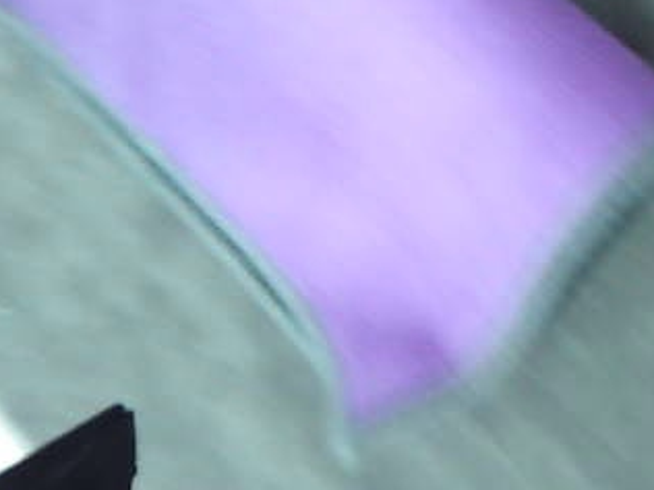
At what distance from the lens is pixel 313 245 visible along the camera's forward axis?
24.7cm

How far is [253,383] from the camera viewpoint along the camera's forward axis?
0.949ft

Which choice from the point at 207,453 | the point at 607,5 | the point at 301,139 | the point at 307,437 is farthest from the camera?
the point at 207,453

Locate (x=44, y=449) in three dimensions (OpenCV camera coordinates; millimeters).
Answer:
(-33, 24, 115)

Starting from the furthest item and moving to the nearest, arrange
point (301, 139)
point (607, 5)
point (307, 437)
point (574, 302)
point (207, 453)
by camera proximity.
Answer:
1. point (207, 453)
2. point (307, 437)
3. point (301, 139)
4. point (574, 302)
5. point (607, 5)

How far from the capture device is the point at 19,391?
0.377 m

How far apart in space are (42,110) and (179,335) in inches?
3.52

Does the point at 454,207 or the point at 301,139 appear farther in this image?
the point at 301,139

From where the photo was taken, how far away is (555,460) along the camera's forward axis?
0.224 meters

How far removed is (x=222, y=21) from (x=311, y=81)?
3.4 centimetres

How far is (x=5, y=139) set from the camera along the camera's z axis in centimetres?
34.1

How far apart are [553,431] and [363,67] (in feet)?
0.322

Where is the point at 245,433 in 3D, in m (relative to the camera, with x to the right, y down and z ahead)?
(-0.025, 0.058, 0.297)

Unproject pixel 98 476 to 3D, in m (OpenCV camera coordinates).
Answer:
(-0.026, 0.027, 0.113)

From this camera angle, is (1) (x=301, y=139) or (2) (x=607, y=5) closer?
(2) (x=607, y=5)

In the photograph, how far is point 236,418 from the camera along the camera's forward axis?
29.8 cm

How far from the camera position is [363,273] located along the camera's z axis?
23.5 centimetres

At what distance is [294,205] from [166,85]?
2.20 inches

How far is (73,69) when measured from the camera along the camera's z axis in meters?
0.298

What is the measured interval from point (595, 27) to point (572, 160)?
0.093 feet

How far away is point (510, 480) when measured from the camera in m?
0.235

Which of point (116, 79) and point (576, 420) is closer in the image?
point (576, 420)

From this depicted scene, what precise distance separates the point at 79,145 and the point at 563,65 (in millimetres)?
187
